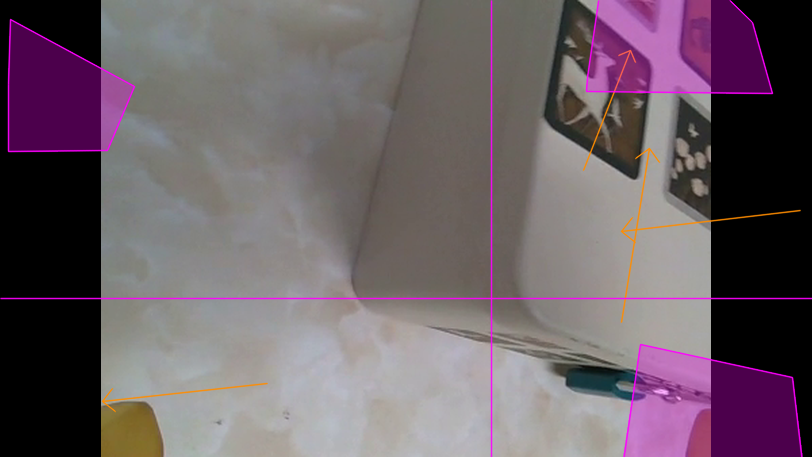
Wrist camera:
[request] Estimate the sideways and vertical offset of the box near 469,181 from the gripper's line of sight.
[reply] 1.2 cm right / 2.2 cm up
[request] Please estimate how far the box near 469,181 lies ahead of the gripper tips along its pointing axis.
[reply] 6.9 cm
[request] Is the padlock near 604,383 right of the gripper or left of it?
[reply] right
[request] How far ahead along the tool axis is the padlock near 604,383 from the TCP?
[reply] 10.3 cm
